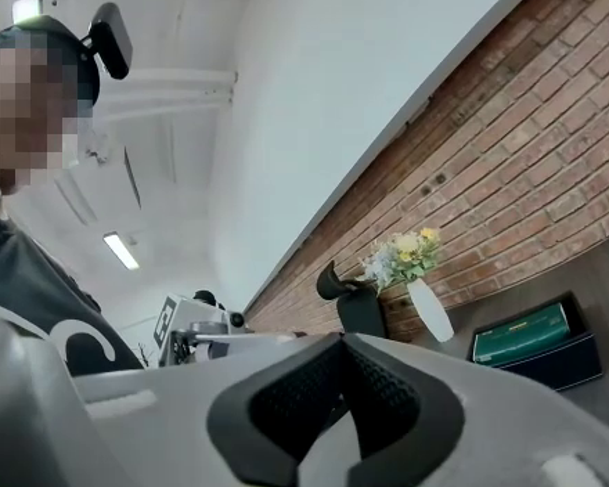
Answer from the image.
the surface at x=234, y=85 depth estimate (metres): 1.5
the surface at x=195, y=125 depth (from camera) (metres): 2.0
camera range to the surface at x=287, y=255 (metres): 1.5
